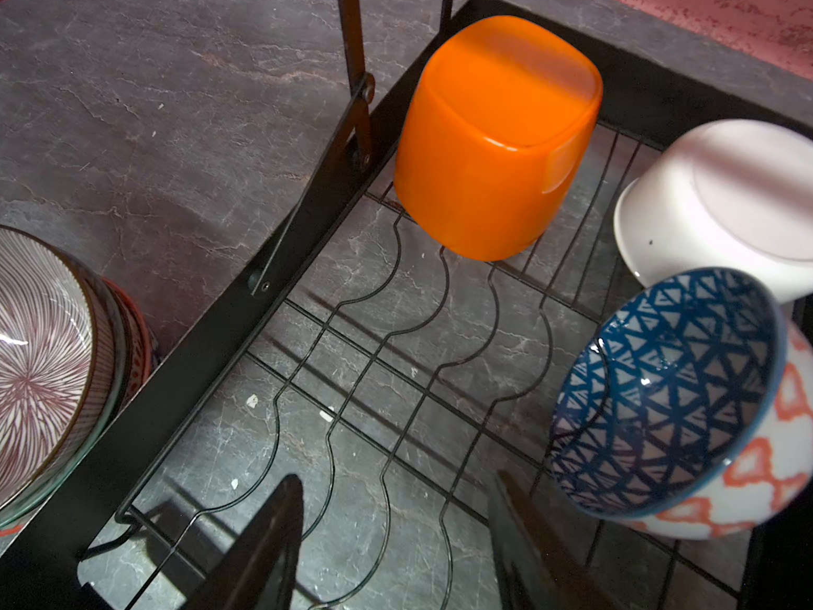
For the plain orange rounded-square bowl at (504, 109) and the striped bowl at (4, 343), which is closer to the gripper's fingertips?
the plain orange rounded-square bowl
Across the image, toward the blue-patterned bowl at (650, 435), which way does the striped bowl at (4, 343) need to go? Left or right?
right
